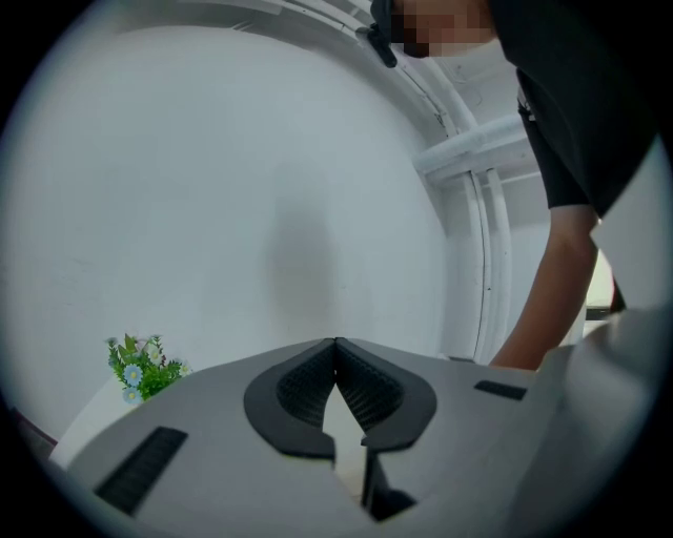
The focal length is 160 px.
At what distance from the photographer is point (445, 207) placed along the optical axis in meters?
1.326

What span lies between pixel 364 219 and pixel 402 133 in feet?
3.342

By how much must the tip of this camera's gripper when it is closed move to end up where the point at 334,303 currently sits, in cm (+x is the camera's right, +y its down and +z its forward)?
(-1.4, 8.1, 48.4)

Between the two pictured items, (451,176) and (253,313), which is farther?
(451,176)

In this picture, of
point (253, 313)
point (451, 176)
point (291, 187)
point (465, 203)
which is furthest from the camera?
point (465, 203)

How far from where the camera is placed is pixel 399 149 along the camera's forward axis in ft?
3.118

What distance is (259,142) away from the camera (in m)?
0.447

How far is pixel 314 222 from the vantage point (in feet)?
1.848

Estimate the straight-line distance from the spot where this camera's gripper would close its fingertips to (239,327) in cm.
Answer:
43.2

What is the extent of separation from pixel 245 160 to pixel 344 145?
48.0 centimetres

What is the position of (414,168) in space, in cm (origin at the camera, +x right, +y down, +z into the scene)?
(61.7, -78.3, 105.4)

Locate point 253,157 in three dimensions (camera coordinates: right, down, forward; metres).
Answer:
(-0.281, -0.379, 0.441)

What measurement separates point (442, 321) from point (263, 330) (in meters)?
1.395

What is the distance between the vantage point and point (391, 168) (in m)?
0.866

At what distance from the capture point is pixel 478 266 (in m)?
0.907

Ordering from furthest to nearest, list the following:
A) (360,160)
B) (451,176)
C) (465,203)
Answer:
(465,203)
(451,176)
(360,160)

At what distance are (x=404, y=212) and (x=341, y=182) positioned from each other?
47.3cm

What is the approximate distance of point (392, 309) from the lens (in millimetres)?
789

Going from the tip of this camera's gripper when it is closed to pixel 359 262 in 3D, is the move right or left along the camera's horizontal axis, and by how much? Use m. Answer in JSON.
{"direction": "right", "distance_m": 0.089}

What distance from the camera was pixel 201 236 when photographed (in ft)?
1.180

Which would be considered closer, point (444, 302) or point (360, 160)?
point (360, 160)

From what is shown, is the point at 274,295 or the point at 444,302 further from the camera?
the point at 444,302

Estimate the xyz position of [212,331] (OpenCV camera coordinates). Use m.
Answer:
(-0.347, 0.180, 0.363)

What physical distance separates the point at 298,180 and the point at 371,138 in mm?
635

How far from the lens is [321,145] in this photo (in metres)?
0.590

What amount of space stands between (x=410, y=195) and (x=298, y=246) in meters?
0.875

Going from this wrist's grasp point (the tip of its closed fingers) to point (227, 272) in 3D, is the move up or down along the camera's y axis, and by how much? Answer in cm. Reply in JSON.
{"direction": "up", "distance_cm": 4.0}
